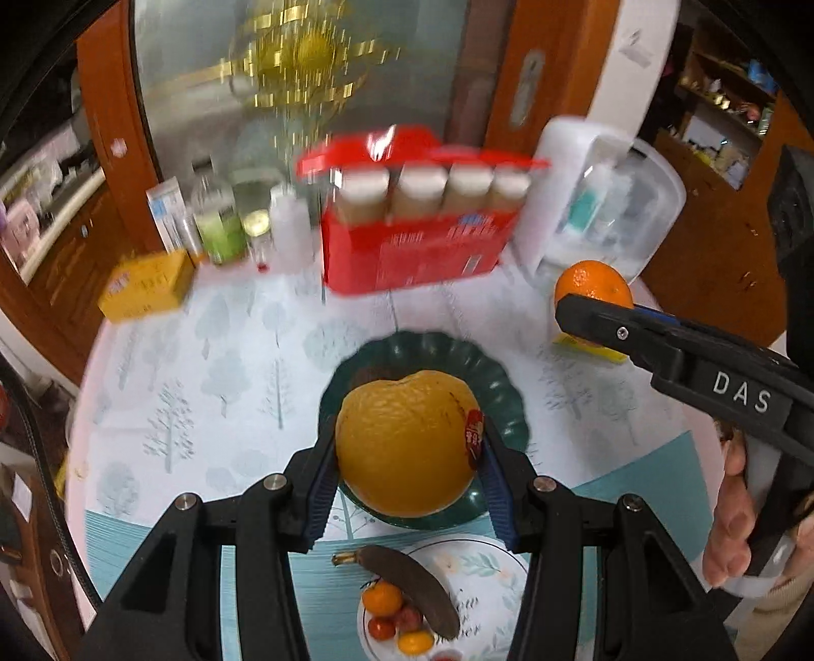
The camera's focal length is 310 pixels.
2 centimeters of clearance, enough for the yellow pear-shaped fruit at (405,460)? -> no
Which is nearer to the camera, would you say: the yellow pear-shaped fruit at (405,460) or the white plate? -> the yellow pear-shaped fruit
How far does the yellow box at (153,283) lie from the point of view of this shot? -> 37.5 centimeters
